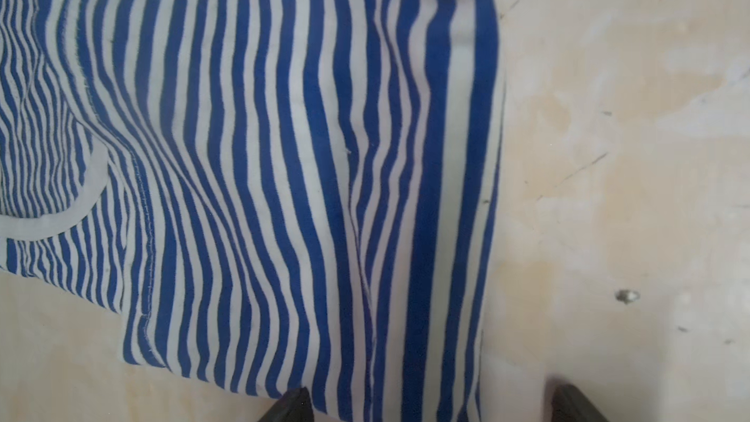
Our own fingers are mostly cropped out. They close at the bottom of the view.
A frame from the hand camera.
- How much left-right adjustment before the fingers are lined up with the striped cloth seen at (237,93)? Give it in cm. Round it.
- 6cm to the left
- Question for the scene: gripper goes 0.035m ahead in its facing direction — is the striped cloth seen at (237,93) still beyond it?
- yes
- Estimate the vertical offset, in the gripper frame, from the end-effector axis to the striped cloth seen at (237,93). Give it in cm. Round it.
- 7cm up
